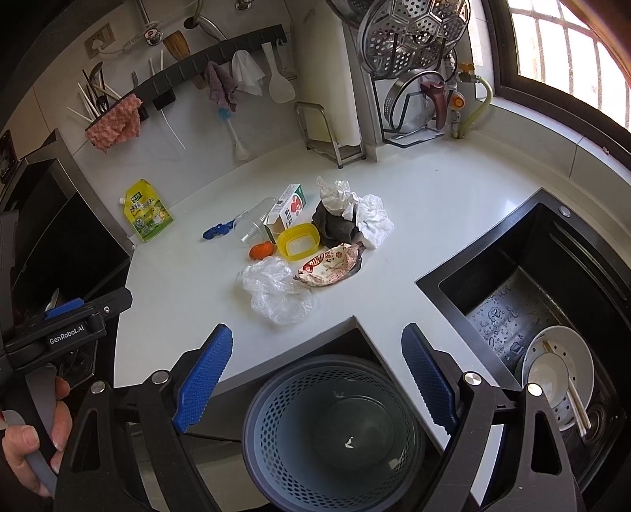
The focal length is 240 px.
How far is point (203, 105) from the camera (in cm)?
50.7
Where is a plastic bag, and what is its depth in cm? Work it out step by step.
Position in the image: (279, 297)
Edges: (254, 310), (293, 278)
Span in pixels = sqrt((293 - 254)^2 + (310 - 278)^2) = 50 px
Real span: about 7.5 cm
Depth = focal length * real span / span in pixels = 240 * 7.5 / 50 = 36.0 cm
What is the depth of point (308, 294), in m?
0.342
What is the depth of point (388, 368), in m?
0.253
